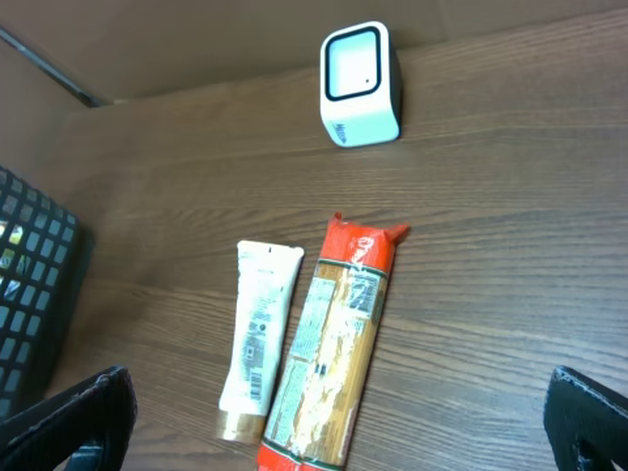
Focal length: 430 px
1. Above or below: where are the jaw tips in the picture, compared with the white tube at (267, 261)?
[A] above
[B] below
B
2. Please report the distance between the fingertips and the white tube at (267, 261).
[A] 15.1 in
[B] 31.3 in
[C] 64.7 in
A
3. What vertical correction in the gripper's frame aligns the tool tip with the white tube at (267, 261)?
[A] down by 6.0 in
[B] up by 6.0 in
A
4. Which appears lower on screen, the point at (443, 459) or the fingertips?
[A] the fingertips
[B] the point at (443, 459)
B
